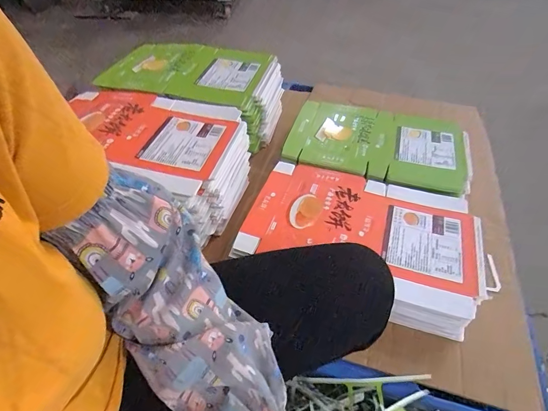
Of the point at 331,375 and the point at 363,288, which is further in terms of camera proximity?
the point at 331,375

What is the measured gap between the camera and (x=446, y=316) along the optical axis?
56.4 centimetres

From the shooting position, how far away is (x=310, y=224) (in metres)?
0.701

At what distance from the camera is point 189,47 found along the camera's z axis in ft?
3.602

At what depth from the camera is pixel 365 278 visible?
0.437 m

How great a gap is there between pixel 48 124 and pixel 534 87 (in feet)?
3.656

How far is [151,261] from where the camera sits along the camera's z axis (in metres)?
0.269

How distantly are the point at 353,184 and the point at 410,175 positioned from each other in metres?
0.149

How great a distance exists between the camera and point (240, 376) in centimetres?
29.4

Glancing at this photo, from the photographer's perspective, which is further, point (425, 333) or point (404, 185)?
point (404, 185)

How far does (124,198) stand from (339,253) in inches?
11.30

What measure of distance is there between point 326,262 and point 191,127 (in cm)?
50.2

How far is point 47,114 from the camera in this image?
0.660 ft

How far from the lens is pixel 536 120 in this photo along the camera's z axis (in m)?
1.002

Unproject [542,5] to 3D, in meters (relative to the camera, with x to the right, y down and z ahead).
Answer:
(0.454, -0.338, 0.559)

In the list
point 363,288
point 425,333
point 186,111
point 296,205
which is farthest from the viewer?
point 186,111

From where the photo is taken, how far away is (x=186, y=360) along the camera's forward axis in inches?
11.67

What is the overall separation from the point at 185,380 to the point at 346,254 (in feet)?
0.810

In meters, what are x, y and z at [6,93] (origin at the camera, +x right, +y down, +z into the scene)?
(-0.135, -0.057, 0.167)

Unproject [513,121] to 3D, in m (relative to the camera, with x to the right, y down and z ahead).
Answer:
(0.767, -0.269, 1.059)

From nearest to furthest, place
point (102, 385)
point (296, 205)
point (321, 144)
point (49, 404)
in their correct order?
1. point (49, 404)
2. point (102, 385)
3. point (296, 205)
4. point (321, 144)

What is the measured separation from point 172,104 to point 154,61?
0.979 feet

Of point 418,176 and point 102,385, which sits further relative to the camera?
point 418,176
